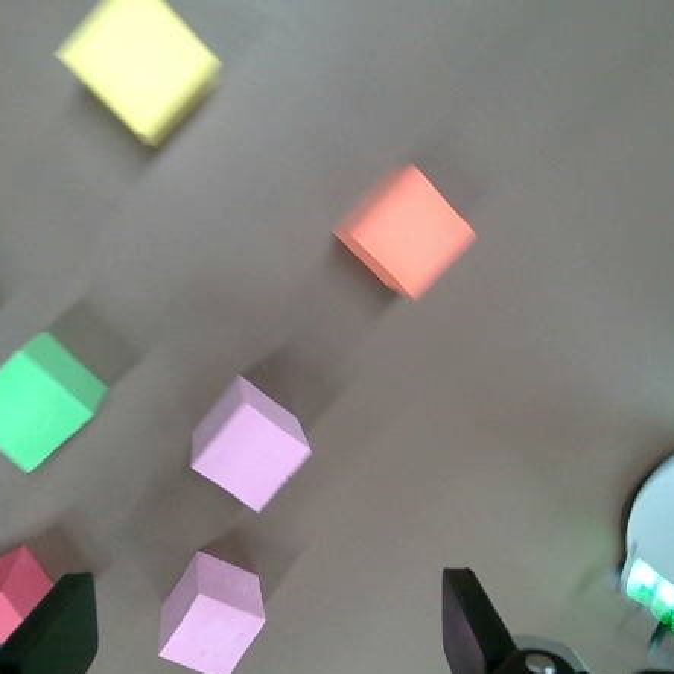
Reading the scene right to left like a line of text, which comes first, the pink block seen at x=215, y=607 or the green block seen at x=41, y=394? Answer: the pink block
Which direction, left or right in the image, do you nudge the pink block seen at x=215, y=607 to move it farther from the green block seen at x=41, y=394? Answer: right
